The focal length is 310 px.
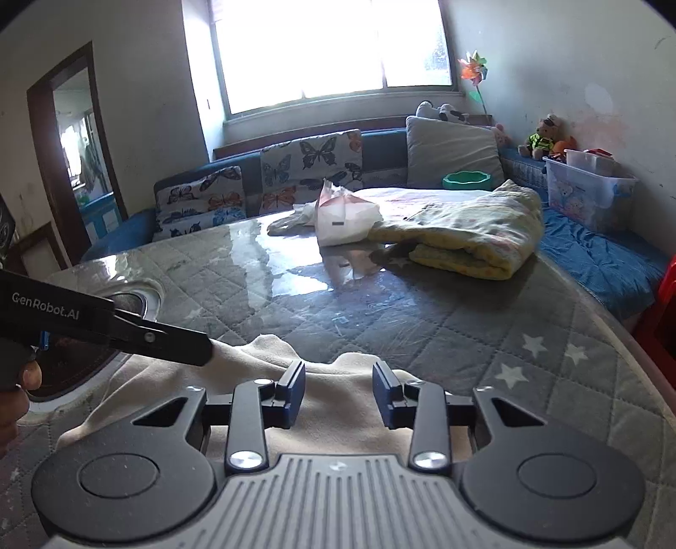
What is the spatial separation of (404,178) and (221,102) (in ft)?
5.60

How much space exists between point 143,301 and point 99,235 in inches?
131.86

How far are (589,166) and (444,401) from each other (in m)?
1.43

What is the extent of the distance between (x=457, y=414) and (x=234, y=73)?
9.753 feet

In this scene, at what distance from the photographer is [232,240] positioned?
50.6cm

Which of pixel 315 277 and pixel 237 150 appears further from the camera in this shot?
pixel 237 150

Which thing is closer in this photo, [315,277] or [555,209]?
[315,277]

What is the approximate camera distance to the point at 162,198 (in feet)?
5.68

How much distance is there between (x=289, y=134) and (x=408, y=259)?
6.764 feet

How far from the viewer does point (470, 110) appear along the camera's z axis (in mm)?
2162

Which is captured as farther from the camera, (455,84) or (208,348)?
(455,84)

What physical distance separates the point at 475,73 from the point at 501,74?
0.22 metres

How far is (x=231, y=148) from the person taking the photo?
2.00 m

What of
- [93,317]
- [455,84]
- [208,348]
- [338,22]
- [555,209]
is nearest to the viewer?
[93,317]

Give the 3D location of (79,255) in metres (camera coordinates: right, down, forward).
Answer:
(-2.373, -0.334, 2.166)

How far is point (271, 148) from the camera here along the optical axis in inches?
66.48

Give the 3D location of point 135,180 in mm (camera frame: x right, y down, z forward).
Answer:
(-1462, -810, 1835)

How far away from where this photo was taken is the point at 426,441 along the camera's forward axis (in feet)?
0.20

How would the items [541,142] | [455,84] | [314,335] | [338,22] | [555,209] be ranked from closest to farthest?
1. [314,335]
2. [555,209]
3. [541,142]
4. [338,22]
5. [455,84]

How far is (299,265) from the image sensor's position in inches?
14.83

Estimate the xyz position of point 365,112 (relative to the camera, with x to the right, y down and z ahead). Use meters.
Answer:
(0.228, -1.464, 2.273)

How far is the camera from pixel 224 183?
5.651 feet

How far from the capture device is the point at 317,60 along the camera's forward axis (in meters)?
2.16
